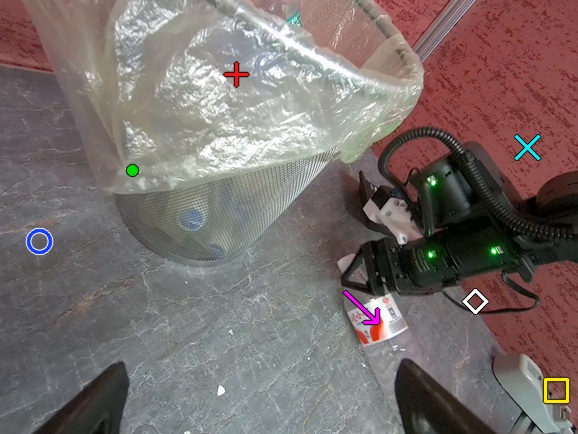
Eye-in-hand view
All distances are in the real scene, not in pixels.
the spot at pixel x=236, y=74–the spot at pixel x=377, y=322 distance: 0.372 m
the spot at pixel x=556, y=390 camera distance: 0.607 m
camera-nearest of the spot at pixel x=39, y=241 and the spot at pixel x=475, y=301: The spot at pixel x=39, y=241
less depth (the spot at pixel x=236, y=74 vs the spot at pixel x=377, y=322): The spot at pixel x=236, y=74
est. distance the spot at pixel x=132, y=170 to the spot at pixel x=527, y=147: 0.754 m
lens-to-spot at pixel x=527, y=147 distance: 0.617 m
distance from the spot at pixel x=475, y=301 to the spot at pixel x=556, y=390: 0.193 m
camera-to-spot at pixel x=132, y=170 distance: 0.128 m
